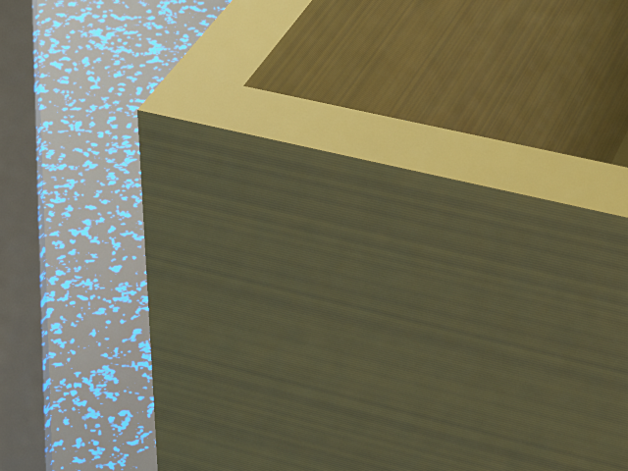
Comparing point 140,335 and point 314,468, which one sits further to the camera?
point 140,335

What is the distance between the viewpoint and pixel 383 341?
0.364 meters

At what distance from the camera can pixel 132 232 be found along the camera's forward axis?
2.305ft

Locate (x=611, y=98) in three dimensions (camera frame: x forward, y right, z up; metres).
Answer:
(0.704, 0.102, 0.047)

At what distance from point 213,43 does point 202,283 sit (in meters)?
0.043

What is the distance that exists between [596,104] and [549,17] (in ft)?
0.334

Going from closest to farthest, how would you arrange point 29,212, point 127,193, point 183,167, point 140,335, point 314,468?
1. point 183,167
2. point 314,468
3. point 140,335
4. point 127,193
5. point 29,212

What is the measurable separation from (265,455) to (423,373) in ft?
0.140

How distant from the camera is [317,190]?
0.351m

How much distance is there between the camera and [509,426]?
364 mm

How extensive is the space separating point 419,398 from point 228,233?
0.148 feet

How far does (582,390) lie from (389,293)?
0.037 meters

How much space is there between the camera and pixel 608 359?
347mm

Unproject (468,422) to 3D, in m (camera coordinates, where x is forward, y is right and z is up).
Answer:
(0.367, 0.027, -0.033)

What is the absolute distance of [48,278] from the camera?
0.681m

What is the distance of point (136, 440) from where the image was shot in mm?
617

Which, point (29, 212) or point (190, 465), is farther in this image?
point (29, 212)

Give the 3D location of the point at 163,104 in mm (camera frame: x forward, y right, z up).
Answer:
(357, -26, 23)

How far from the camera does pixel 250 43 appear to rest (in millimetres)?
374

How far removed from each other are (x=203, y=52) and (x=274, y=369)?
0.059 metres

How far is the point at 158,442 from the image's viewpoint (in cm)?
40.0

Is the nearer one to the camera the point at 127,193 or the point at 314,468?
the point at 314,468

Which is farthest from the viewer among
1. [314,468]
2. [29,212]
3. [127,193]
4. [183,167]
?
[29,212]
